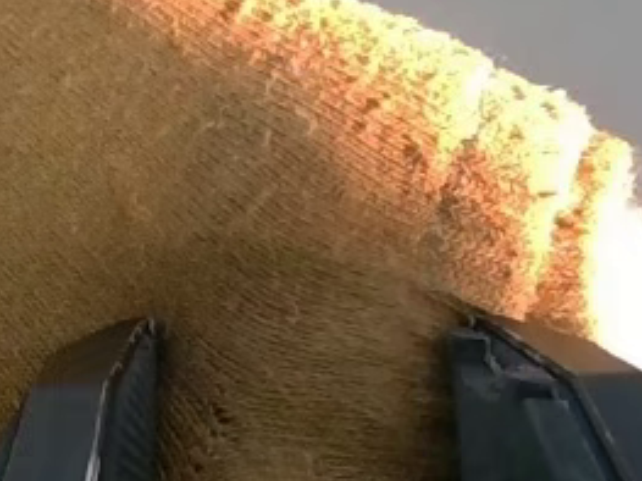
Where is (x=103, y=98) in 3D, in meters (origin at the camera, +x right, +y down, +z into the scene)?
(-0.024, -0.016, 0.106)

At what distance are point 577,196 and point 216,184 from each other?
3.7 centimetres

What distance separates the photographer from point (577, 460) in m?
0.069

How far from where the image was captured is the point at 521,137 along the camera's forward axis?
10.2 cm

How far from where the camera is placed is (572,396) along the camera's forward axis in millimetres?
75

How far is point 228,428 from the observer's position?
0.092 metres

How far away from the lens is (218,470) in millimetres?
90

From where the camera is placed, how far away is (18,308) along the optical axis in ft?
0.317

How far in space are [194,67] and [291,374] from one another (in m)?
0.036

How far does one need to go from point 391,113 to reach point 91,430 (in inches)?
1.88

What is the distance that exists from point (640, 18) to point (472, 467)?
85 millimetres

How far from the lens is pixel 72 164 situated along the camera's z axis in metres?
0.103

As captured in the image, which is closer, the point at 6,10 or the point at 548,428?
the point at 548,428

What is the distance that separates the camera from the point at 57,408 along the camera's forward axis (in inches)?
2.85

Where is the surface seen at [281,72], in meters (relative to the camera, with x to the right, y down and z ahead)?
(-0.004, -0.018, 0.103)

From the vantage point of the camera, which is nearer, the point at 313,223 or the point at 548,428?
the point at 548,428

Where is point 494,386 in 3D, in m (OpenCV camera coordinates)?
(0.014, 0.012, 0.081)

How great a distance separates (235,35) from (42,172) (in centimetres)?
2.6

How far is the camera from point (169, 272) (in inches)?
3.85

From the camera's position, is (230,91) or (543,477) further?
(230,91)
